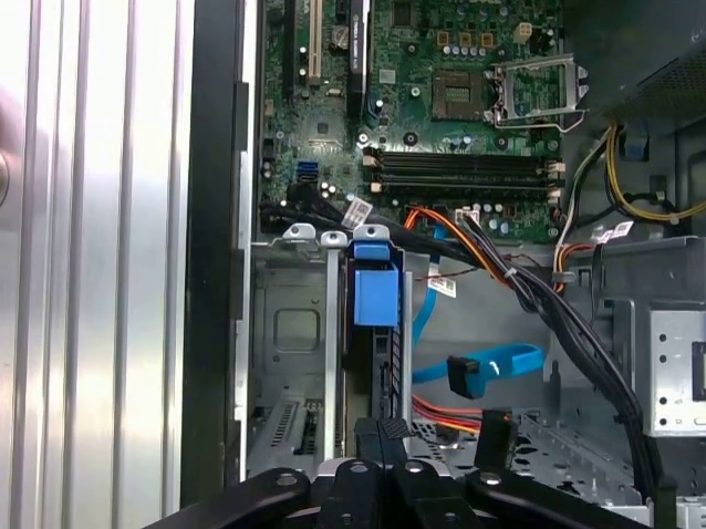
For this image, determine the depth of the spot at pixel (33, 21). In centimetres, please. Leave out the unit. 36.7
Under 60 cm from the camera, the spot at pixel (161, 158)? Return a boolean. true
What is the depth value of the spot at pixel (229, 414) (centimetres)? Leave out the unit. 19.1
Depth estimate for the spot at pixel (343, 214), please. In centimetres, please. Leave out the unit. 28.6
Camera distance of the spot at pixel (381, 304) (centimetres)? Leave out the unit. 20.9
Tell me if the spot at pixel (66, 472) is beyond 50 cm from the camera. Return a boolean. false
